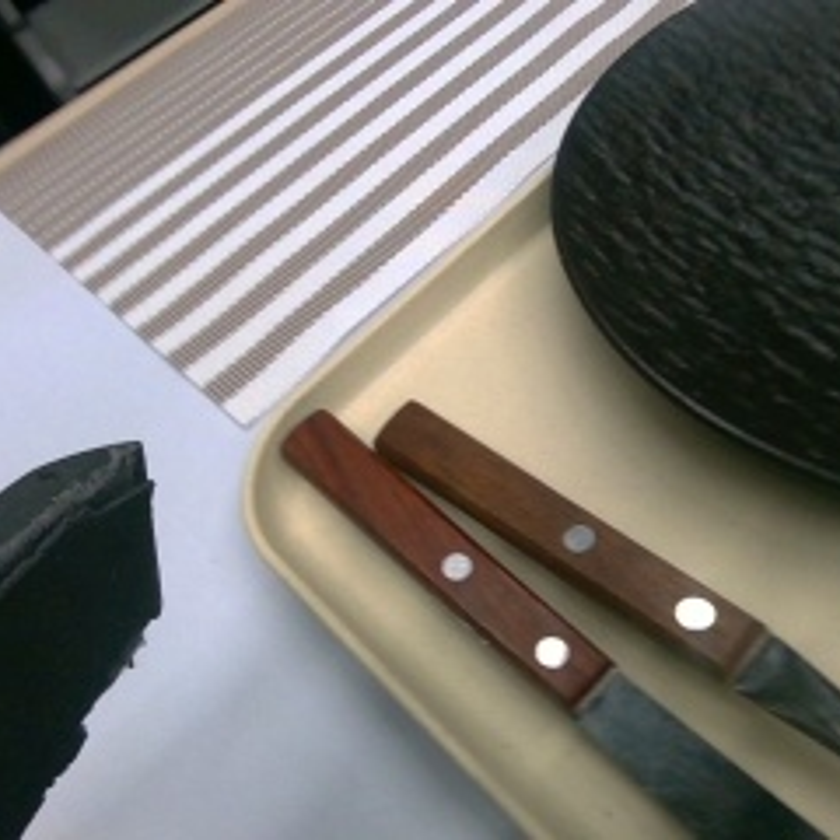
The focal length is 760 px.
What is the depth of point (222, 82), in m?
0.348
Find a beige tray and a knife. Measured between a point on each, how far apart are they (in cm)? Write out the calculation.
Beige tray: pixel (488, 348), depth ≈ 20.7 cm
Knife: pixel (719, 803), depth ≈ 12.7 cm
Offset in the image plane ≈ 9.1 cm
Depth offset = 20.7 - 12.7 = 8.0 cm
Straight-line distance = √(offset in the image plane² + depth offset²) = √(9.1² + 8.0²) = 12.1 cm
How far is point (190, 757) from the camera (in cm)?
16.4
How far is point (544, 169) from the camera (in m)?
0.227
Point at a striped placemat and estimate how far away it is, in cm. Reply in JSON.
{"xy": [264, 183], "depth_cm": 28.9}
